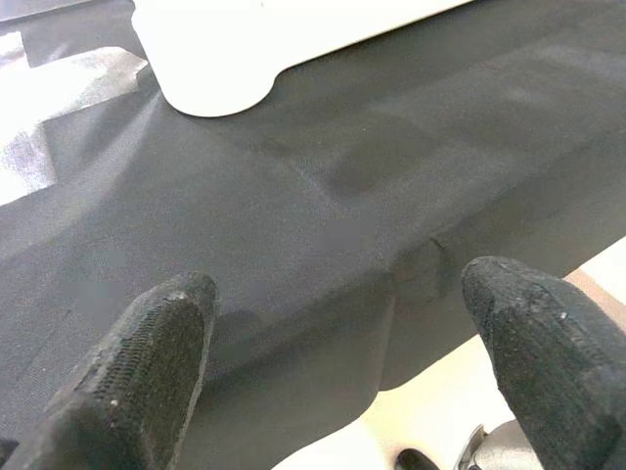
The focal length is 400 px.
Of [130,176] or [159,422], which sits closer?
[159,422]

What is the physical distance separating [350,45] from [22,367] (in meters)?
0.230

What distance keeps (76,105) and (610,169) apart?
28.1cm

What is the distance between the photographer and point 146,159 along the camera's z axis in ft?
0.621

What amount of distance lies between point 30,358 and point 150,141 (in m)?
0.112

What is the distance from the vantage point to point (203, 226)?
0.162 meters

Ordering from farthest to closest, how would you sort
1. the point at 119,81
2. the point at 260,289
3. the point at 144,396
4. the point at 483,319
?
the point at 119,81
the point at 260,289
the point at 483,319
the point at 144,396

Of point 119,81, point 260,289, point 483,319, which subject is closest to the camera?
point 483,319

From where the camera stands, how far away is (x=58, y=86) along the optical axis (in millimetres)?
234

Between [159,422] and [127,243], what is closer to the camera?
[159,422]

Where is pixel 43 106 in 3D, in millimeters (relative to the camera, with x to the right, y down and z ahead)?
(-153, -74, 222)

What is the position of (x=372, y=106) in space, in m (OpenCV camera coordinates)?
(0.030, -0.069, 0.209)

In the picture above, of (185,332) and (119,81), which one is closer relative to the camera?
(185,332)

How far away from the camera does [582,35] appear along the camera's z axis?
242 mm

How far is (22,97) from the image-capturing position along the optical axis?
0.228 m

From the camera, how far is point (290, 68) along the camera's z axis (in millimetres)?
232

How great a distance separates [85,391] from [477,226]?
0.150 meters

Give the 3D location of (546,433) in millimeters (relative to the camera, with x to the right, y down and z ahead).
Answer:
(40, 34, 68)

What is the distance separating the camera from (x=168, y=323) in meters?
0.075

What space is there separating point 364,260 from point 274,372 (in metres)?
0.052

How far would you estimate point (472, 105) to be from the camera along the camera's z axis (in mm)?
206

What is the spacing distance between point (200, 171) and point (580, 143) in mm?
179

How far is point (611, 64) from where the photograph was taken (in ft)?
0.727
